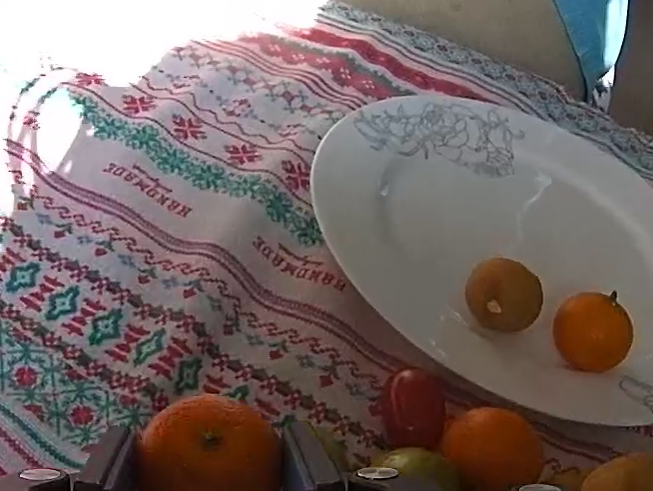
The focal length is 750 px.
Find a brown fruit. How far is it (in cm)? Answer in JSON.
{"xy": [504, 296], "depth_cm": 25.2}
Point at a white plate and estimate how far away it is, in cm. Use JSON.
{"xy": [426, 188], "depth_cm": 32.4}
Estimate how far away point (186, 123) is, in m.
0.334
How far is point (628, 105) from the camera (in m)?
1.297
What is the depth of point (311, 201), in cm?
31.0
